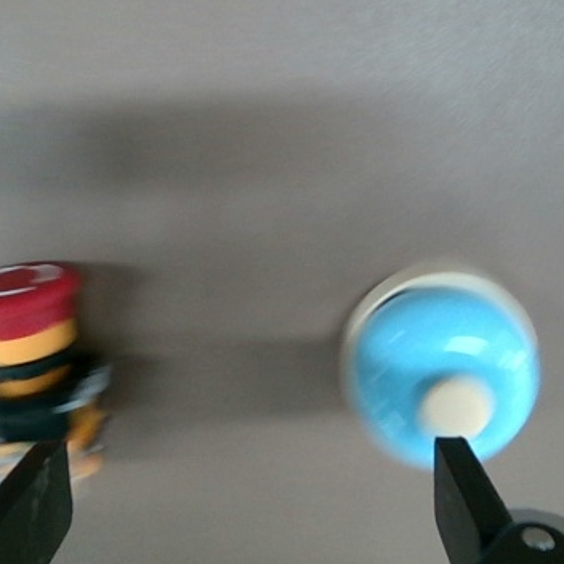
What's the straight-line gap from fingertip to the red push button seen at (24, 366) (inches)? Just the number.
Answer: 3.3
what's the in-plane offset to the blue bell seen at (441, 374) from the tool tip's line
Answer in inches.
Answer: 2.2 right, 0.5 up
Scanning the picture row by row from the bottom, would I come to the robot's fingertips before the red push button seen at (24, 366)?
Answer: yes
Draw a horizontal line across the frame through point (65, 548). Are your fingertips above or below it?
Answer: above
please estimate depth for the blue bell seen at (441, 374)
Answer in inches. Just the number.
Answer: 7.3
